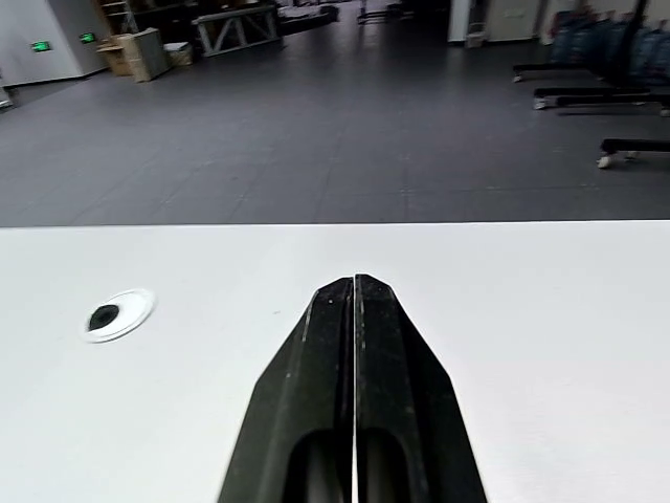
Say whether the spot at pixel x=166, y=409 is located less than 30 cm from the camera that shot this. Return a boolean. true
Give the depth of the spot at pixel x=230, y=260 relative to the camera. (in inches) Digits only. 12.8
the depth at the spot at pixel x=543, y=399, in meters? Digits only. 0.198
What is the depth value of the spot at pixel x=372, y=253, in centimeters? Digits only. 31.3
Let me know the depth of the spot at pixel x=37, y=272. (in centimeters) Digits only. 34.1
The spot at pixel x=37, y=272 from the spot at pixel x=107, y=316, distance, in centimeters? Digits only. 13.8
